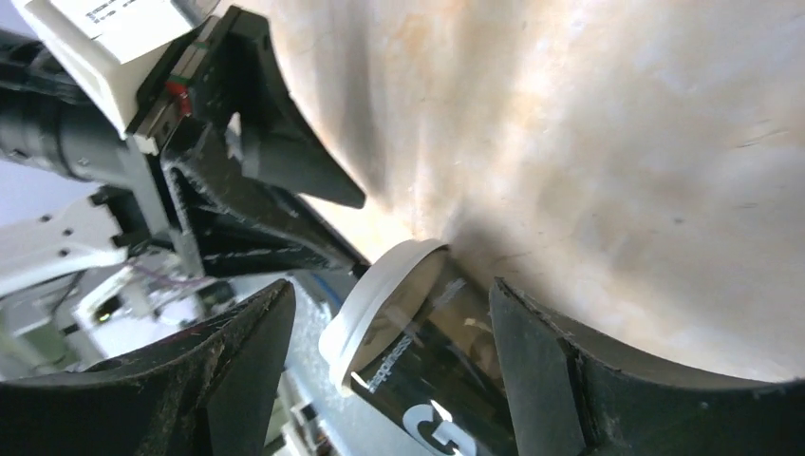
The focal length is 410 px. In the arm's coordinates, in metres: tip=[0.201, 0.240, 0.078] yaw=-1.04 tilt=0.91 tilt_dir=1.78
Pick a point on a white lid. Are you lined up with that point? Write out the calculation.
White lid: at (339, 341)
Going straight down, the gripper lands at: (509, 221)
Gap right in the picture ≈ -0.022 m
Gap up in the picture ≈ -0.042 m
Picture right, in the arm's axes = (cos(yaw), sin(yaw)) = (cos(-1.04), sin(-1.04)) = (0.506, -0.862)
Picture up, in the arm's axes = (-sin(yaw), cos(yaw)) = (0.862, 0.506)
Move = gap right * picture right + gap up * picture up = -0.022 * (0.506, -0.862) + (-0.042) * (0.862, 0.506) = (-0.047, -0.002) m
Target = tip + move = (0.201, 0.240) + (-0.047, -0.002) = (0.154, 0.238) m
Distance to move = sqrt((-0.047)^2 + (-0.002)^2) = 0.047 m
Lined up (within 0.02 m)? 0.047 >= 0.02, so no
